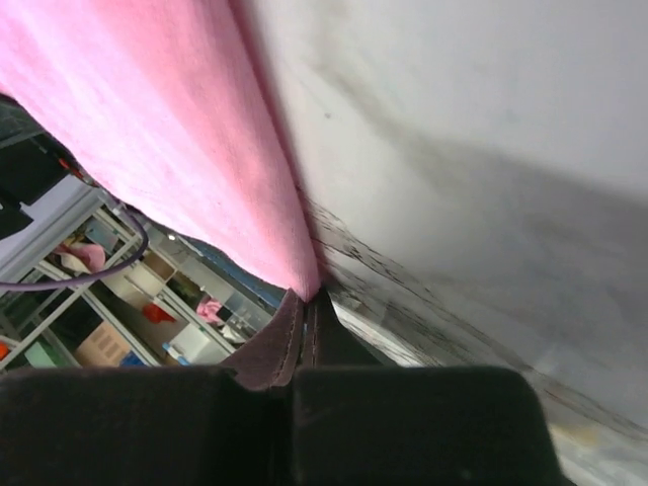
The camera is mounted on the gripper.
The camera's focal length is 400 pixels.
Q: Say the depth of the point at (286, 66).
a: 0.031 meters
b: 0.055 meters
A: b
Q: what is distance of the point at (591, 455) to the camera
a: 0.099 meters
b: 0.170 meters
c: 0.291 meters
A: a
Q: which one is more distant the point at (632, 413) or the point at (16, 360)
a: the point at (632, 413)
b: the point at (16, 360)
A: b
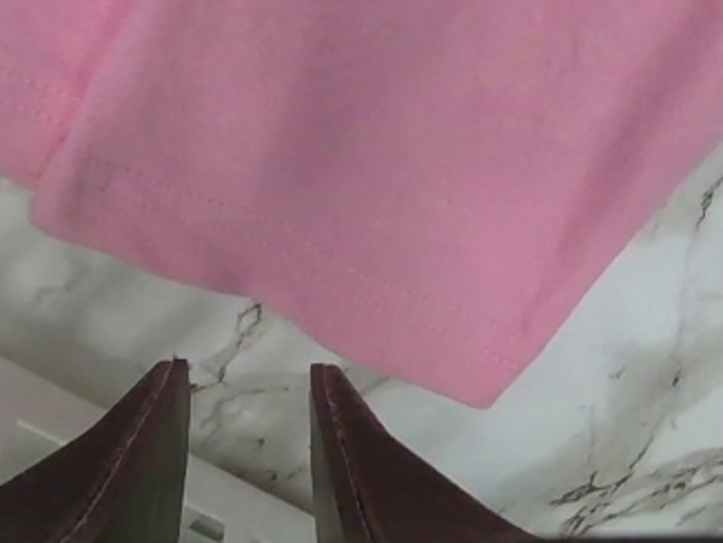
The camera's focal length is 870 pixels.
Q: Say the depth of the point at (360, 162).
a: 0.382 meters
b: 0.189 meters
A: b
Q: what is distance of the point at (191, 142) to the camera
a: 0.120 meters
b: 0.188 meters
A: b
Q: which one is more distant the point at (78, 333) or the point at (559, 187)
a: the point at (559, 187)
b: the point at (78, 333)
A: b
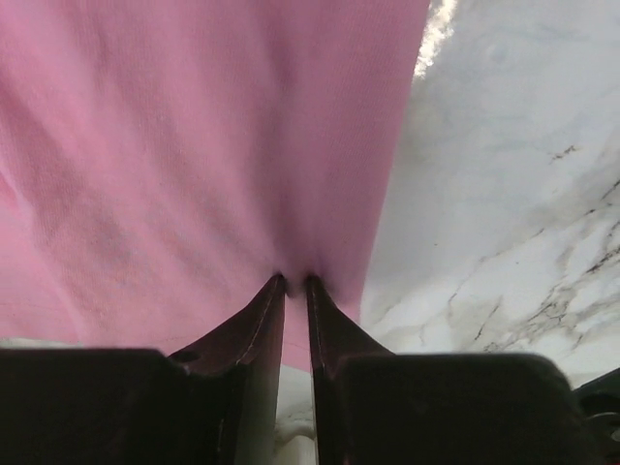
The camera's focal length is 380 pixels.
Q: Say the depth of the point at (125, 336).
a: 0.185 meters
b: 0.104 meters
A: a
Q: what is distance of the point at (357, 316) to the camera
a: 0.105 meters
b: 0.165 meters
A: b
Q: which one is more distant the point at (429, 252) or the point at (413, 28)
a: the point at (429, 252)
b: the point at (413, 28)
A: a
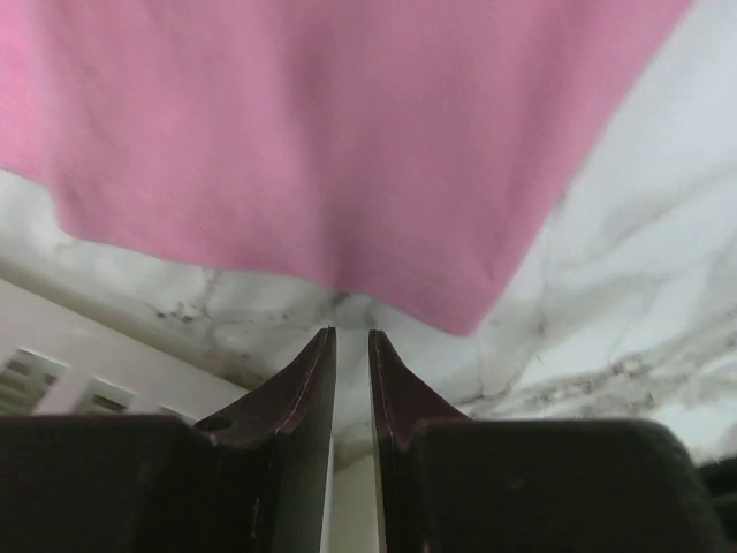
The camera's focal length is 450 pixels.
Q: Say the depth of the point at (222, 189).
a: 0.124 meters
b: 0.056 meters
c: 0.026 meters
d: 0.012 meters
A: a
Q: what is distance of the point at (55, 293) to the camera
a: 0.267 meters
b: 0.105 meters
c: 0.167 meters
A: c
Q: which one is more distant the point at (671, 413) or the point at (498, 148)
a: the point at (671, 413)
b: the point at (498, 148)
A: a
